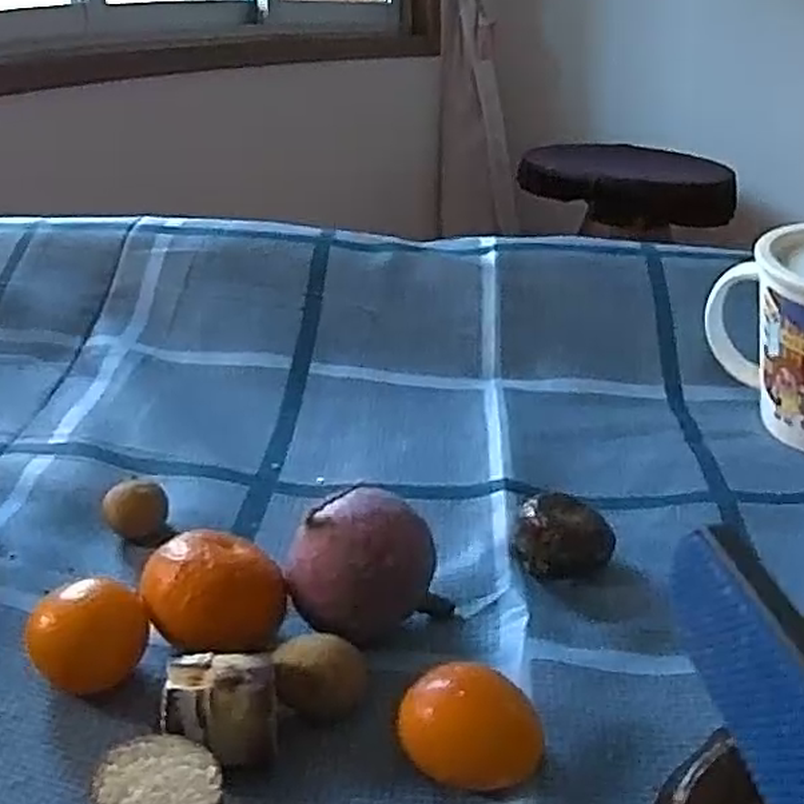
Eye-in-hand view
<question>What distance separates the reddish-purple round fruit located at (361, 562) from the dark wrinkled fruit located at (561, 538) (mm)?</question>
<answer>85 millimeters.</answer>
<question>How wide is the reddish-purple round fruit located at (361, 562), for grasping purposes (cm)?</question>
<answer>4.7 centimeters.</answer>
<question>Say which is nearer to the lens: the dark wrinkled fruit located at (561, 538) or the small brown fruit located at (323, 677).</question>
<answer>The small brown fruit.</answer>
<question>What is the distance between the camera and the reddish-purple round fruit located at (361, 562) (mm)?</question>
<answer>240 millimeters.</answer>
